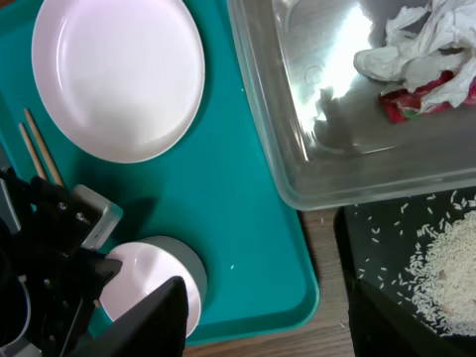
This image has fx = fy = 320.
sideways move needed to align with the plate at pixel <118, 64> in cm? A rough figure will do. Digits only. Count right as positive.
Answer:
-15
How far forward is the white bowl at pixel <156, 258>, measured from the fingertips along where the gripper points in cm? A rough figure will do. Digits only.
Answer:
22
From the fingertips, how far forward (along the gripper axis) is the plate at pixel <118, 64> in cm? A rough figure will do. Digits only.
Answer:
27
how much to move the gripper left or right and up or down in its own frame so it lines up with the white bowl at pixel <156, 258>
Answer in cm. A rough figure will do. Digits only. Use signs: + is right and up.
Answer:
[-13, -16]
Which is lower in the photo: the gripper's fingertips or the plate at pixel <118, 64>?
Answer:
the gripper's fingertips
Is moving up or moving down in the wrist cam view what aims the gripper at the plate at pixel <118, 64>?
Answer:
up
